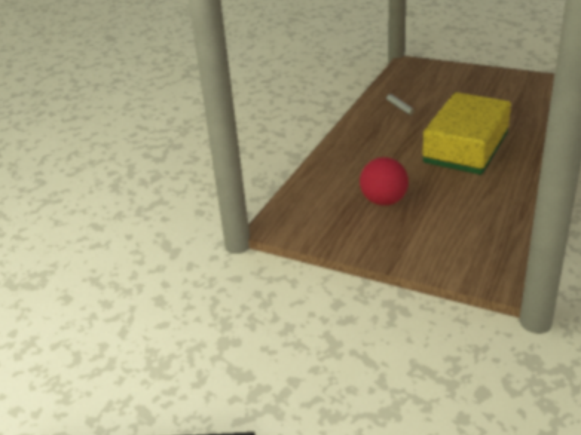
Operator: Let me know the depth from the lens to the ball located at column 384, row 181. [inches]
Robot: The range from the camera to the ball located at column 384, row 181 is 21.4 in.
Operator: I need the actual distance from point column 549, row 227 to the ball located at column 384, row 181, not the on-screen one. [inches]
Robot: A string stretched from point column 549, row 227 to the ball located at column 384, row 181 would measure 6.3 in.
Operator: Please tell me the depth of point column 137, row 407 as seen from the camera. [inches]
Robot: Point column 137, row 407 appears at a camera distance of 17.0 in.
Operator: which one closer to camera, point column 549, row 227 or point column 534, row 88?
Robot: Of point column 549, row 227 and point column 534, row 88, the camera is closer to point column 549, row 227.
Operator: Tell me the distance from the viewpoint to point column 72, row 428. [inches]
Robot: The depth of point column 72, row 428 is 16.6 in.
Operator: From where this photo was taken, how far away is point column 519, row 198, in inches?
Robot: Measured from the camera, point column 519, row 198 is 22.3 in away.
